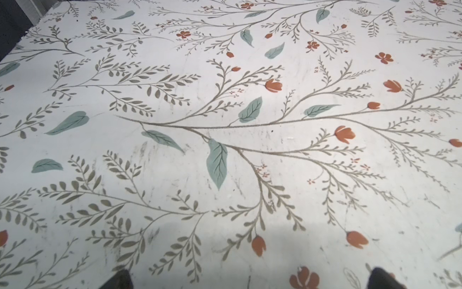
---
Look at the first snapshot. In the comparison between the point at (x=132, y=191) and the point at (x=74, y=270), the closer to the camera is the point at (x=74, y=270).
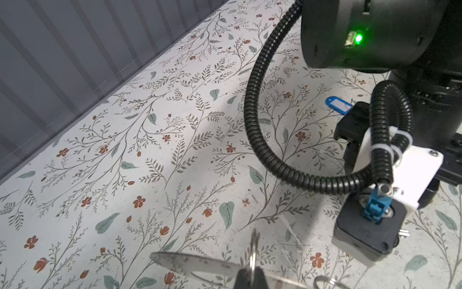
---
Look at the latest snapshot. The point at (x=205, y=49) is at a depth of 55.3 centimeters.
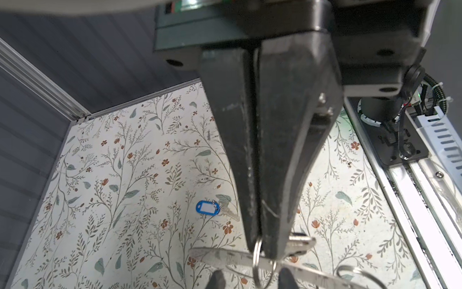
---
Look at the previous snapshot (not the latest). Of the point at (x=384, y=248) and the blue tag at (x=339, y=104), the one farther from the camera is the blue tag at (x=339, y=104).
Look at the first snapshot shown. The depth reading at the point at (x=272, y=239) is 13.8 centimeters.
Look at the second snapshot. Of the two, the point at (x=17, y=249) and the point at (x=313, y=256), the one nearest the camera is the point at (x=313, y=256).
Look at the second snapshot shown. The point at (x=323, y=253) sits 24.3 centimeters from the camera.
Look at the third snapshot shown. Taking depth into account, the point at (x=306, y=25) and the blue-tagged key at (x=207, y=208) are 39.2 centimeters apart.
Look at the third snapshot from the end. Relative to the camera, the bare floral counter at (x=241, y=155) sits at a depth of 17.4 centimeters.
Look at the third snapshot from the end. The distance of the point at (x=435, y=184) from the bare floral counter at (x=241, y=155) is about 13.1 centimeters.
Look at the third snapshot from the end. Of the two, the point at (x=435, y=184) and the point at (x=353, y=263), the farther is the point at (x=435, y=184).
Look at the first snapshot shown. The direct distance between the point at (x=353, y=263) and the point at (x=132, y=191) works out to 14.3 centimeters.
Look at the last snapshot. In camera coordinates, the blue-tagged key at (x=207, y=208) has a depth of 43.0 centimeters.
